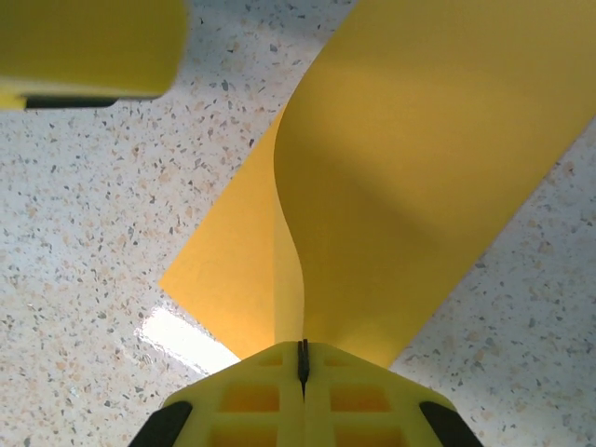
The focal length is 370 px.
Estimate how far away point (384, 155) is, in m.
0.143
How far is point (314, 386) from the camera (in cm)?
6.7
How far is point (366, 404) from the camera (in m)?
0.070
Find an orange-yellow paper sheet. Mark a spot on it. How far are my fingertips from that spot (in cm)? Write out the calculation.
Where the fingertips would meet: pixel (304, 362), depth ≈ 9.3 cm
Orange-yellow paper sheet: pixel (435, 109), depth ≈ 14.0 cm
Forward = object depth − fingertip depth = 14.0 − 9.3 = 4.7 cm
Right of the fingertips ≈ 5.1 cm
Down from the fingertips ≈ -8.0 cm
Straight-line distance = √(forward² + right² + down²) = √(4.7² + 5.1² + (-8.0)²) = 10.6 cm
